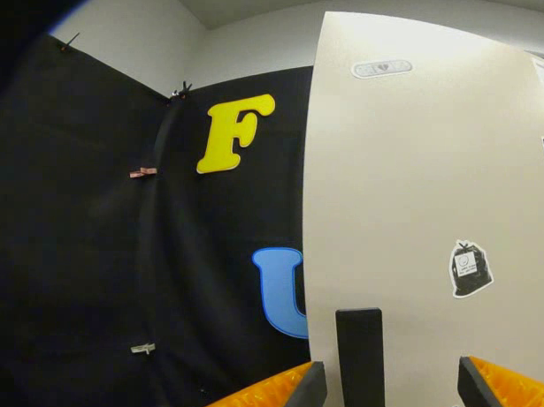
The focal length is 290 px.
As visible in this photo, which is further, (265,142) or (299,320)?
(265,142)

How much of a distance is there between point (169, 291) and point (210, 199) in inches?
14.64

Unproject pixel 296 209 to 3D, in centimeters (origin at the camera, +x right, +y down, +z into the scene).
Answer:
(6.5, 1.9, 75.9)

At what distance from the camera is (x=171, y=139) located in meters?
1.03

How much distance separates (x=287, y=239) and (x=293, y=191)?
5.76 inches

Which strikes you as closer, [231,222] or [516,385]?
[516,385]

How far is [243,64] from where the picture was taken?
1029 millimetres

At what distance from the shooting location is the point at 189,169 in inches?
37.41

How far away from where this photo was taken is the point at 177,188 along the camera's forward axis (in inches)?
37.80

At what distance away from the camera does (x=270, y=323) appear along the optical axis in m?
0.73

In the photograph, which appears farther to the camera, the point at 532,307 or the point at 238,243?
the point at 238,243

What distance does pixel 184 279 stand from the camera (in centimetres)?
88.2

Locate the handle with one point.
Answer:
(359, 377)

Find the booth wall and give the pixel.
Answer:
(81,265)

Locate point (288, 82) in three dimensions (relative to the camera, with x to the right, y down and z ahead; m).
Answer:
(0.017, -0.442, 0.867)

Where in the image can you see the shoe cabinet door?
[435,221]

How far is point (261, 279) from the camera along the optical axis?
768 mm

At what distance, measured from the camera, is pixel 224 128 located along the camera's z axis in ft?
3.03

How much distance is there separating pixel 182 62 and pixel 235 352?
1.40 m

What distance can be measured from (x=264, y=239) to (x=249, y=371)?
0.46 m
